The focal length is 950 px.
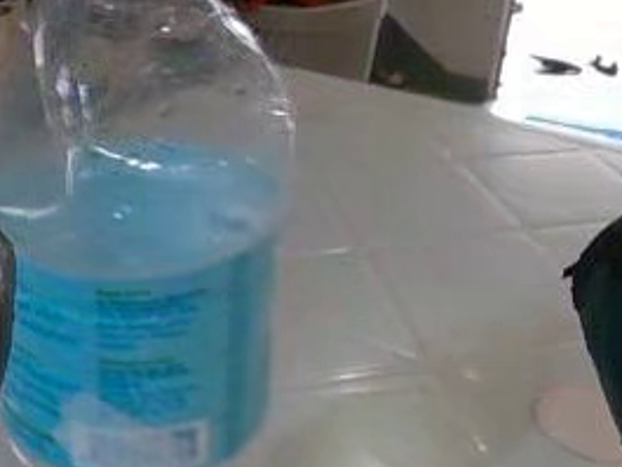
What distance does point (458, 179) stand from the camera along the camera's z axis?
0.626 meters

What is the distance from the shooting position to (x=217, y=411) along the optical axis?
19.7 cm

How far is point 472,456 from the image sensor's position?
368 millimetres

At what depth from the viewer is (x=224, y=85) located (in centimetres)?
17.7

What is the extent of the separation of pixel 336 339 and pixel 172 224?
26.9cm

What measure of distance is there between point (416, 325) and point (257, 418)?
0.817 feet

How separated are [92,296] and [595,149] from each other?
1.959ft

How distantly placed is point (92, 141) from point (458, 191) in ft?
1.513

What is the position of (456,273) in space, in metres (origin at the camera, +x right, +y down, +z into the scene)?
(0.074, 0.020, 0.505)

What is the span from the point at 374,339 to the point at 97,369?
0.880ft

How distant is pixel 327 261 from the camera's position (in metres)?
0.501

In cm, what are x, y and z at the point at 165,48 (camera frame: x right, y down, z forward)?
(-2.7, -3.4, 17.2)

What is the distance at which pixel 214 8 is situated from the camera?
0.182 metres

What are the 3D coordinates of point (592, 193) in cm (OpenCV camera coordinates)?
(17.8, -2.6, 62.9)

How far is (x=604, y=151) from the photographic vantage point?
28.13 inches

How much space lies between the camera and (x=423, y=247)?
0.530 m

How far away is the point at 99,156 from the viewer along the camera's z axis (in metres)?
0.166
